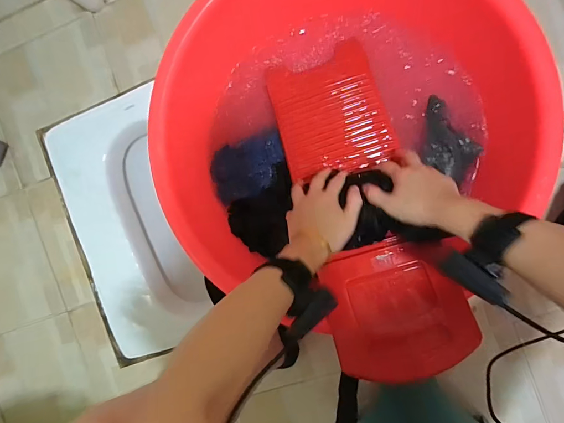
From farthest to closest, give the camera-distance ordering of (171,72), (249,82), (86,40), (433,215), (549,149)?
(86,40) > (249,82) > (171,72) > (549,149) > (433,215)

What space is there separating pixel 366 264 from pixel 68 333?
0.702 metres

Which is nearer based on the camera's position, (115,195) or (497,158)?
(497,158)

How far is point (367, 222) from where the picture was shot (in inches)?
19.56

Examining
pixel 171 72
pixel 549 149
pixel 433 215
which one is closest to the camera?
pixel 433 215

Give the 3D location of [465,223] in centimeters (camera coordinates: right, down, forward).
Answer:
(19.4, 1.3, 36.9)

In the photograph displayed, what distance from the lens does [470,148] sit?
0.607 m

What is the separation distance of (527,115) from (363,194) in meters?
0.267

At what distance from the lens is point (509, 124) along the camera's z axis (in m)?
0.535

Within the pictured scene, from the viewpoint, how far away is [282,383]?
0.719 m

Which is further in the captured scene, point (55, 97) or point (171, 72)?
point (55, 97)

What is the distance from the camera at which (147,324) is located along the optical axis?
76.9 centimetres

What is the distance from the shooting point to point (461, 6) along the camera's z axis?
1.779 feet

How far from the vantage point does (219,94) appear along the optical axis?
651 millimetres

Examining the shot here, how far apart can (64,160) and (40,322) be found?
0.378 m

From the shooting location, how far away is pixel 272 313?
360mm

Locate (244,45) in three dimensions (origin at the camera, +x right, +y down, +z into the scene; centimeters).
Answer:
(-7.0, -31.1, 65.4)

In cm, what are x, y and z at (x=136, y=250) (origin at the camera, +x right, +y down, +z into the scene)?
(-32.4, 8.7, 78.0)

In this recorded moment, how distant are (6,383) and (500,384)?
106.9 centimetres

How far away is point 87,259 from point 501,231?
2.615ft

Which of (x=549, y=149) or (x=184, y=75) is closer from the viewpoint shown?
(x=549, y=149)

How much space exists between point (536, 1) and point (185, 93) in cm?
66.0

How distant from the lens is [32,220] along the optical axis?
2.634ft
